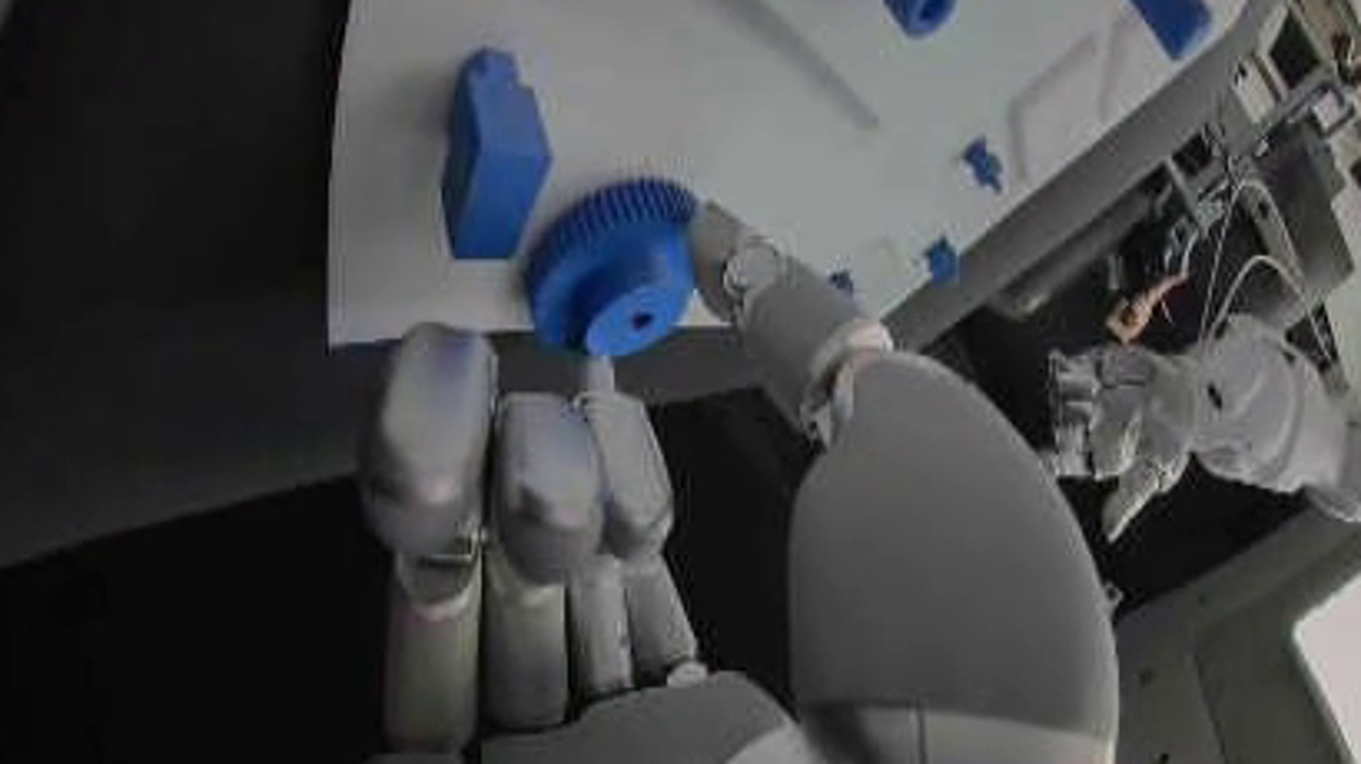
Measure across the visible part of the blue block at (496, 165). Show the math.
Physical span ≈ 3.2 cm
Edge pixels: (496, 51), (496, 260)
Span in the image = 260 − 51 = 209 px
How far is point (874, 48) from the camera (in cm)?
9.7
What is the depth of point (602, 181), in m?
0.11
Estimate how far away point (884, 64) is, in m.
0.10
